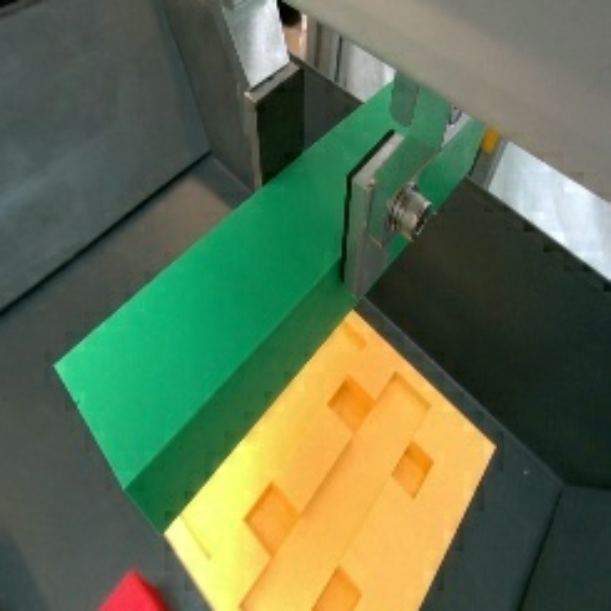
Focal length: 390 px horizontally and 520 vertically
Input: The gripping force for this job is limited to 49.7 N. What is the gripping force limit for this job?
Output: 49.7 N
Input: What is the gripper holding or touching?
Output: A long green bar
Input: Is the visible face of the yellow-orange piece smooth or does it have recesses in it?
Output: It has recesses
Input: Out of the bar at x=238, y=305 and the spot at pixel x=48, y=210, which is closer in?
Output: The bar at x=238, y=305 is closest.
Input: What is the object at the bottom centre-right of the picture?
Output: A yellow-orange block with cut-out recesses
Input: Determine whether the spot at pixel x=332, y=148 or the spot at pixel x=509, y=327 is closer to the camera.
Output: The spot at pixel x=332, y=148 sits closer.
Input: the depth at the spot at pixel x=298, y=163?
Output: 14.9 centimetres from the camera.
